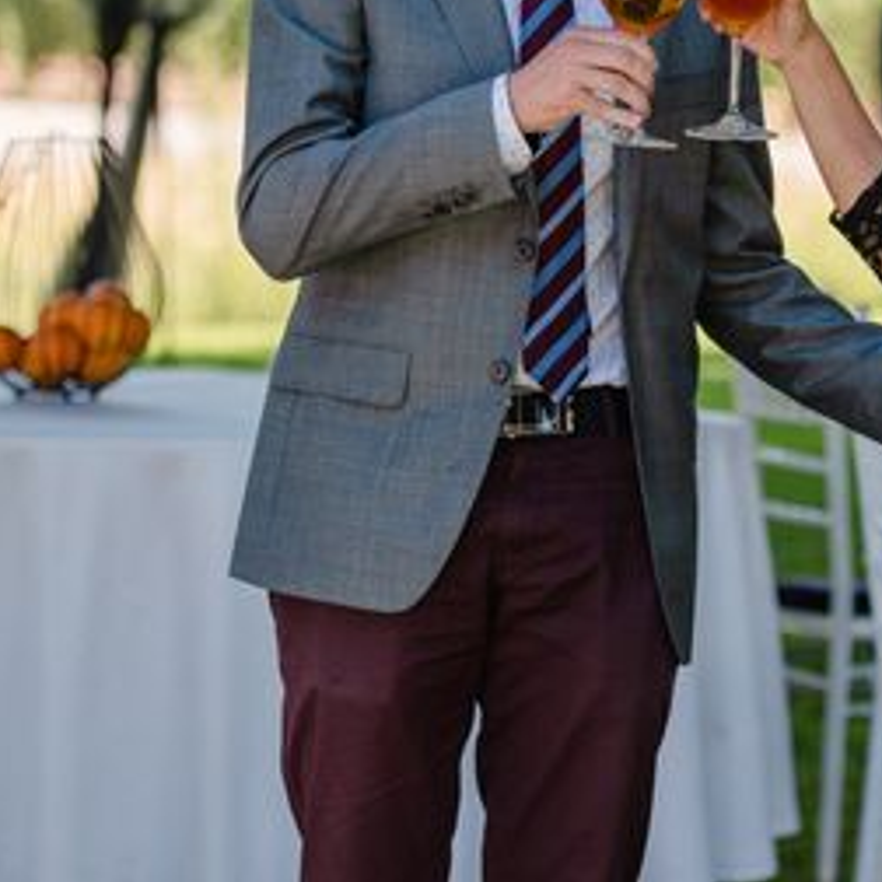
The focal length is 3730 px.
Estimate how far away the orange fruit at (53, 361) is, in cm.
578.1
